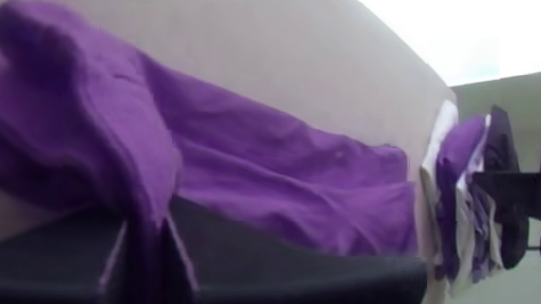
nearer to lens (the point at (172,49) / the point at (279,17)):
point at (172,49)
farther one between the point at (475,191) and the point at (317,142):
point at (475,191)
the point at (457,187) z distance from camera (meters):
0.648
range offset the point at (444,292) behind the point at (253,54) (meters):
0.522
